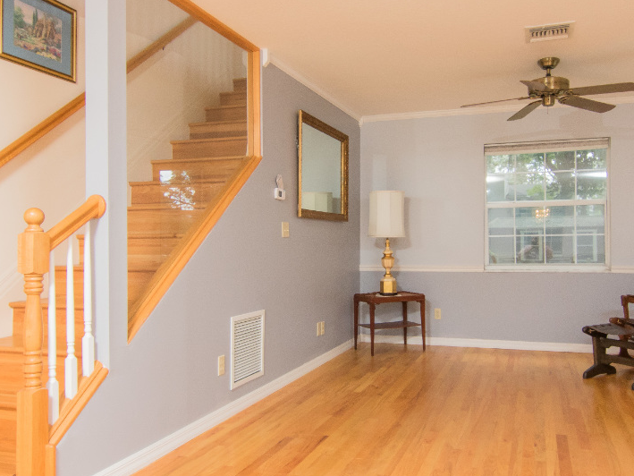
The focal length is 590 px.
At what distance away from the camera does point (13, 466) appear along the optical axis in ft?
7.41

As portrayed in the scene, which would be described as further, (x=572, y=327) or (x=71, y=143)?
(x=572, y=327)

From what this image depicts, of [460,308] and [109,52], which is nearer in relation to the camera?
[109,52]

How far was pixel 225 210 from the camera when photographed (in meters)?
3.48

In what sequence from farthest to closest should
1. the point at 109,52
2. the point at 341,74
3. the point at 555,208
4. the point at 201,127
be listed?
the point at 555,208 → the point at 341,74 → the point at 201,127 → the point at 109,52

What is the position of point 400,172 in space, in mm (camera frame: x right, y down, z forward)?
(823, -645, 5757)

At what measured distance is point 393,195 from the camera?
17.6 ft

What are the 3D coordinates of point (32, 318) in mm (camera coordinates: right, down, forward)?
(-995, 284, 2133)

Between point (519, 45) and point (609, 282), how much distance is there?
2476 millimetres

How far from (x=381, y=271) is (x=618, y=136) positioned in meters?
2.47

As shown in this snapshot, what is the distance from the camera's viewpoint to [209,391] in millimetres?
3268

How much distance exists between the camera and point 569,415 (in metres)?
3.33

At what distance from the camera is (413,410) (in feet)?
11.5

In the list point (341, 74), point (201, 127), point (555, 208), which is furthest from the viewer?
point (555, 208)

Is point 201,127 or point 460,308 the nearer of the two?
point 201,127

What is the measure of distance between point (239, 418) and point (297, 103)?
230cm

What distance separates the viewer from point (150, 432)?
276 centimetres

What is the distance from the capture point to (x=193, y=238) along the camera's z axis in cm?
318

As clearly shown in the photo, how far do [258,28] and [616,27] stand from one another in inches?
82.9

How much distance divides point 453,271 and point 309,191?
1802mm

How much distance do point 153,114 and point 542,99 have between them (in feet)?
8.60

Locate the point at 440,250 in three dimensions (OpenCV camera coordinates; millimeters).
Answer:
(1197, 116, 5643)

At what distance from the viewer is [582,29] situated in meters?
3.42
